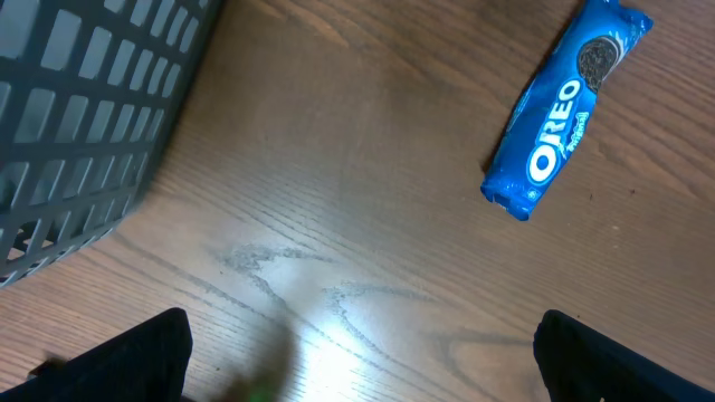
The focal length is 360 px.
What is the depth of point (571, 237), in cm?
33.8
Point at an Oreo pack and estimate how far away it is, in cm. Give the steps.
Pixel: (609, 27)
Opposite edges: (531, 85), (588, 120)
Apparent size = sqrt((588 - 531)**2 + (120 - 85)**2) = 67 px
True size ~ 5.4 cm
Depth = focal length * true size / apparent size = 360 * 5.4 / 67 = 29.0 cm
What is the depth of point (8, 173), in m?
0.16
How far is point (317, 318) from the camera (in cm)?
34.9
